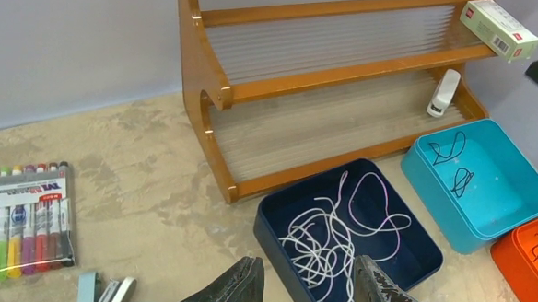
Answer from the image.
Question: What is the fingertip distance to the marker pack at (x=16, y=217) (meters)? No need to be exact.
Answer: 0.45m

